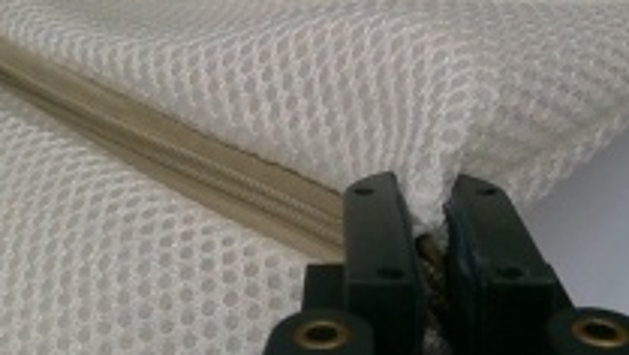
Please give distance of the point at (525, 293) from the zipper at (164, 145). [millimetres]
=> 111
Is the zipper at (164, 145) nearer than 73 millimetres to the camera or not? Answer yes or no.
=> no
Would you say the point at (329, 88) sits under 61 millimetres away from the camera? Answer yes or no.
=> no
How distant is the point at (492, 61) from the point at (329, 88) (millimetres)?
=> 34
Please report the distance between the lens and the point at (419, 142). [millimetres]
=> 121
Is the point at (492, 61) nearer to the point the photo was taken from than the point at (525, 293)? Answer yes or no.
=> no
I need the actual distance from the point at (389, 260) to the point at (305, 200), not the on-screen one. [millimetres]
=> 64
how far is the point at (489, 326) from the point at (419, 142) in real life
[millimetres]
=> 52
